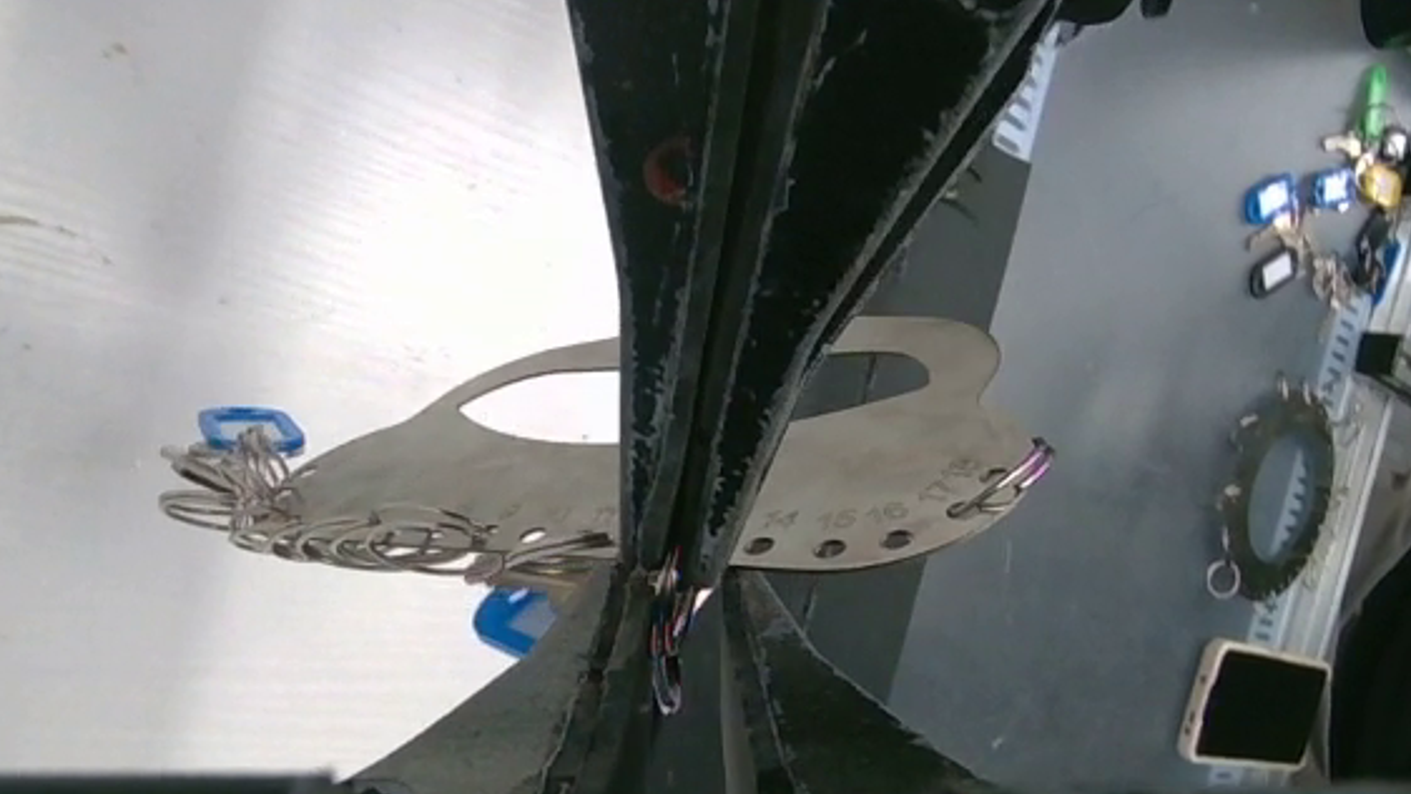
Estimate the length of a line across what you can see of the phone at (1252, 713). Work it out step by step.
Physical span: about 7.8 cm
Endpoints: (1239, 765), (1268, 651)
Span in pixels = sqrt((1268 - 1239)^2 + (765 - 651)^2) = 118 px
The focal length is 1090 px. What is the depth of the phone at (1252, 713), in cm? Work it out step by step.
Depth = focal length * physical span / span in pixels = 1090 * 7.8 / 118 = 72.1 cm
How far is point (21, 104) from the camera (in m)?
0.287
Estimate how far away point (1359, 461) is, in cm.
76.1
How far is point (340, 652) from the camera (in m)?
0.362
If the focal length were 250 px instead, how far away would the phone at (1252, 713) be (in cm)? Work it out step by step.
Depth = focal length * physical span / span in pixels = 250 * 7.8 / 118 = 16.5 cm
